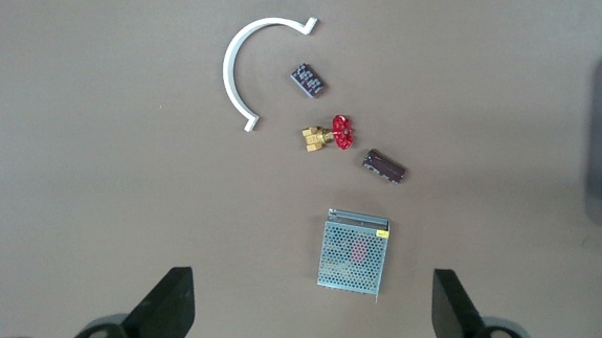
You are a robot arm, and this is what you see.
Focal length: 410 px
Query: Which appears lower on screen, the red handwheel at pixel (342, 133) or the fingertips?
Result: the fingertips
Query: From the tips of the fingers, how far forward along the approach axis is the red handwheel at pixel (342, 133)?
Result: 433mm
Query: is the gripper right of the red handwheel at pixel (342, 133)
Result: no
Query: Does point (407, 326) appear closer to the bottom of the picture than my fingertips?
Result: yes
